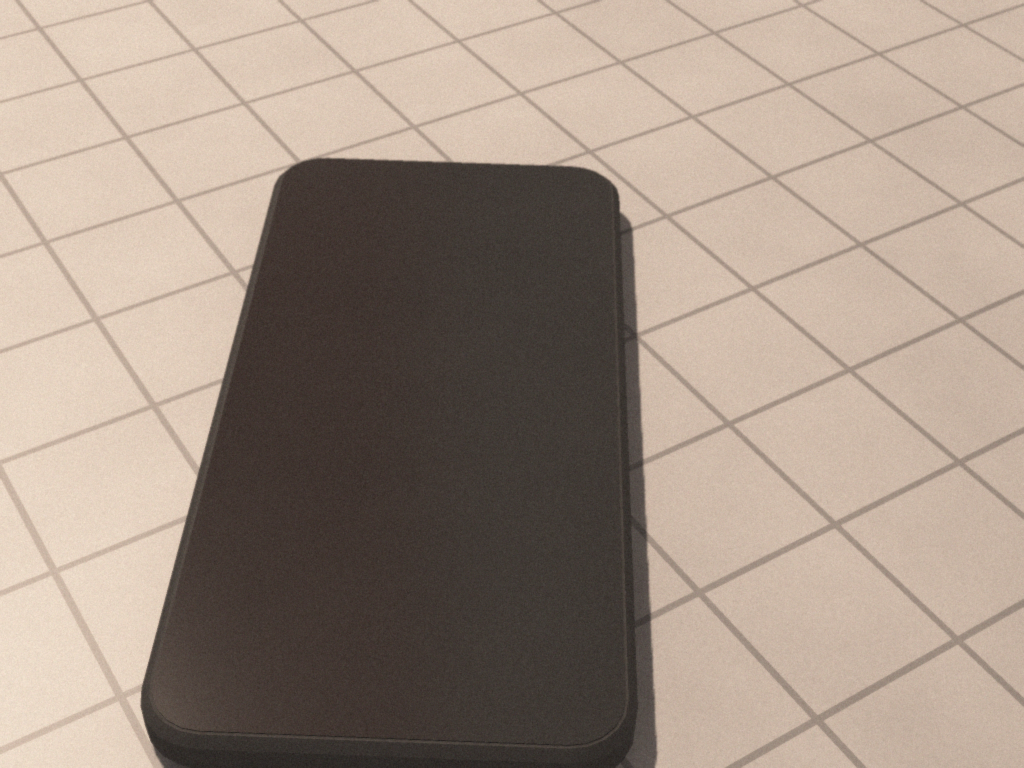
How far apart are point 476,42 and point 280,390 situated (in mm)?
147

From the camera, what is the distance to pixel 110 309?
30.4cm

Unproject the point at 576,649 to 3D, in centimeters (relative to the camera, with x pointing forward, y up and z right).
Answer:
(23.2, -4.1, 1.0)

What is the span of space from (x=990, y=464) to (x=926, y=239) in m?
0.069

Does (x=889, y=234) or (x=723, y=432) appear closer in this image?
(x=723, y=432)

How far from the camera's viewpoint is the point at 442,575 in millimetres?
243

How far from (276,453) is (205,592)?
32mm

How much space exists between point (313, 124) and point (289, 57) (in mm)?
32

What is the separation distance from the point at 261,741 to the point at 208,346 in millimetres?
100

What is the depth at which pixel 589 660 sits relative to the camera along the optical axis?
0.757ft

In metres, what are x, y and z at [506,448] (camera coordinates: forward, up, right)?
(0.265, -0.011, -0.001)

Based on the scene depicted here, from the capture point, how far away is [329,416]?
270 mm

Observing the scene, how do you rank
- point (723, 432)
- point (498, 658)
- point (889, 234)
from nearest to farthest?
point (498, 658) < point (723, 432) < point (889, 234)

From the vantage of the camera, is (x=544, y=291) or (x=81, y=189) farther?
(x=81, y=189)

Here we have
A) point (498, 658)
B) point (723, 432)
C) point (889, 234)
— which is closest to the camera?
point (498, 658)

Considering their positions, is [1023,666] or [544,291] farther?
[544,291]

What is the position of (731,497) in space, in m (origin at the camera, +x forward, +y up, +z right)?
(0.269, -0.020, 0.039)

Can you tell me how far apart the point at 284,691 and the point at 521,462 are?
0.060 metres

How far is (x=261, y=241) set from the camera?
0.310m

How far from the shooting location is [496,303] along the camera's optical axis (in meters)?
0.295

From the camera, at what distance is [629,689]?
0.746 ft

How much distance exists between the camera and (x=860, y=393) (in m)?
0.290

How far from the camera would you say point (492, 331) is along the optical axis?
28.9 centimetres
